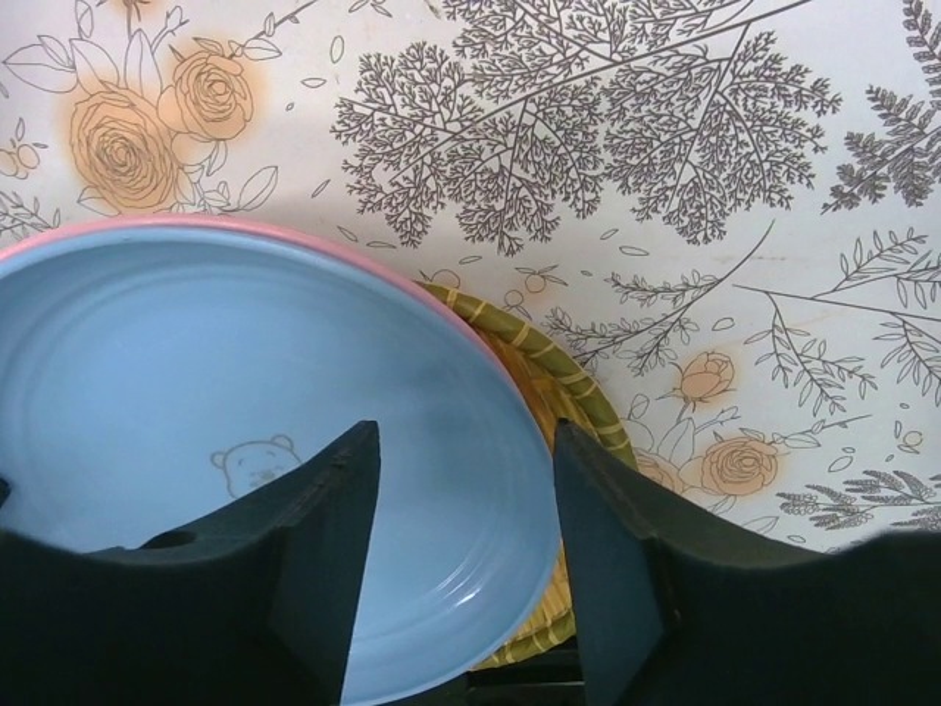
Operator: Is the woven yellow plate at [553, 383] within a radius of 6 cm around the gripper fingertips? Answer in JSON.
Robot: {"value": true}
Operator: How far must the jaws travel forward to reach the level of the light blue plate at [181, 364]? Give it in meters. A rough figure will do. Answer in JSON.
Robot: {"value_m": 0.03}
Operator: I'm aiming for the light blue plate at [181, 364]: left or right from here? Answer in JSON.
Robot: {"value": "left"}
